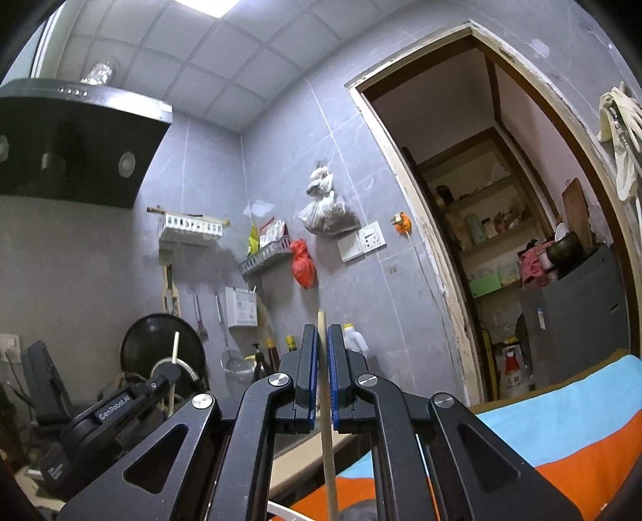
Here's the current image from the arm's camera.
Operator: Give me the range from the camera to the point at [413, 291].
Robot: 721 mm
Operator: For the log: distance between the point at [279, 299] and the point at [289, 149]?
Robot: 719 mm
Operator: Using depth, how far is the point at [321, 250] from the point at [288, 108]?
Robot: 855 mm
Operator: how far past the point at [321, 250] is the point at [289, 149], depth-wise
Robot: 156 mm
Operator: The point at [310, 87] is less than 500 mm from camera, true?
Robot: no
